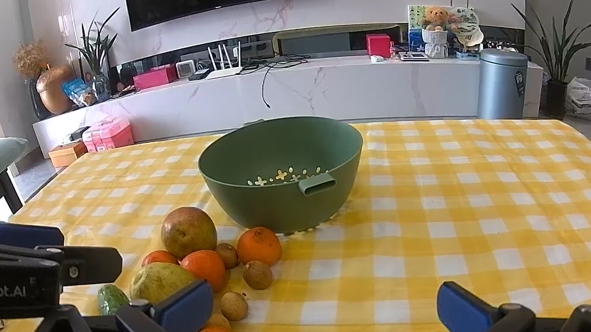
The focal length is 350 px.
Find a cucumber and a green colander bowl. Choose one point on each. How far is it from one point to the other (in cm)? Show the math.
Cucumber: at (110, 297), depth ≈ 25.6 cm
Green colander bowl: at (267, 163), depth ≈ 49.3 cm
Gap in the image plane ≈ 17.5 cm
Depth gap = 49.3 - 25.6 = 23.7 cm
Distance = √(gap in the image plane² + depth gap²) = √(17.5² + 23.7²) = 29.5 cm
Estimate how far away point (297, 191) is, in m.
0.330
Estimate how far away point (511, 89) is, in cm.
142.7
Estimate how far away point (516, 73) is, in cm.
138.0
